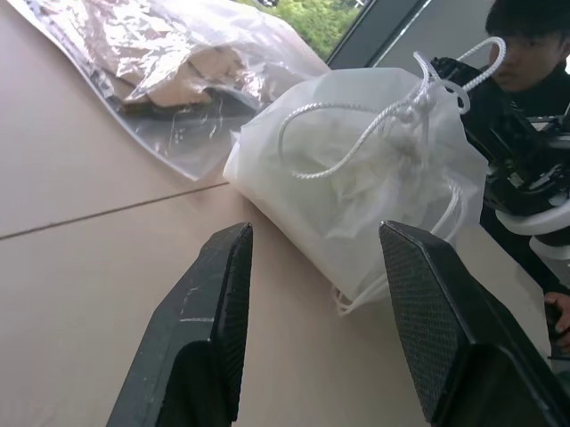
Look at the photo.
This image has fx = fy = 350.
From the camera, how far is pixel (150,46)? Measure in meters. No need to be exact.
0.29 meters
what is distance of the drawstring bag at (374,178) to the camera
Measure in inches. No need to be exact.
8 inches
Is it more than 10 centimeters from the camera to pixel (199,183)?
yes
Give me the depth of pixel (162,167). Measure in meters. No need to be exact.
0.26 meters
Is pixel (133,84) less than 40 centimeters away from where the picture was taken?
yes
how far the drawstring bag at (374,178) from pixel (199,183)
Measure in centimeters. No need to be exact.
14 centimeters
